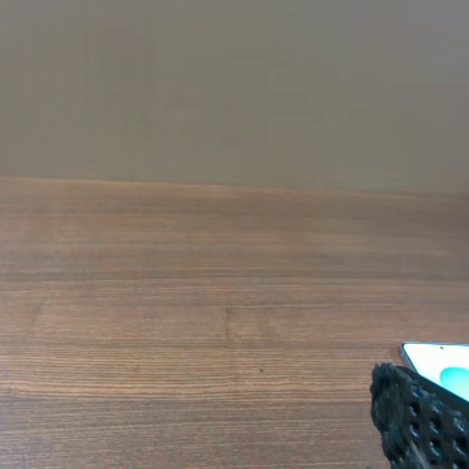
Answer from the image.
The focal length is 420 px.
1. Forward gap along the approach axis between gripper tips and the phone at pixel (457, 365)? No need to be exact. Say it as you would aloud.
nineteen centimetres
2. The phone at pixel (457, 365), left or right of the fingertips, and how much? No need to be exact. Say it as you would aloud.
right twenty-two centimetres
